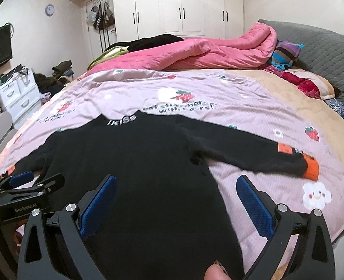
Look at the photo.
Query: Depth to the lilac strawberry-print sheet at [201, 97], please.
[A] 90.9 cm [B] 18.0 cm [C] 30.9 cm [D] 53.0 cm
Result: [D] 53.0 cm
Query: Compute the depth of the pink quilt at [189, 54] in camera coordinates.
[A] 155.4 cm [B] 274.2 cm [C] 88.1 cm [D] 483.7 cm
Result: [C] 88.1 cm
Query: Need depth of point [291, 173] from the camera.
[A] 23.2 cm [B] 11.0 cm [C] 7.5 cm [D] 15.9 cm
Result: [A] 23.2 cm
Query: How much distance separates the camera from the small black sweater at [139, 164]?
[A] 55.8 cm [B] 29.3 cm
Result: [B] 29.3 cm
Query: Can you tell how far point [219, 63] is from the camera?
[A] 56.2 cm [B] 90.8 cm
Result: [B] 90.8 cm
Query: 19 cm — is point [142, 124] closer than that to the camera?
[A] No [B] Yes
Result: [A] No
Query: From the camera, how far is point [244, 83]?
[A] 31.3 cm [B] 63.9 cm
Result: [B] 63.9 cm
Query: At what distance from the camera does point [212, 44] appear?
[A] 187.2 cm [B] 379.8 cm [C] 92.2 cm [D] 45.4 cm
Result: [C] 92.2 cm
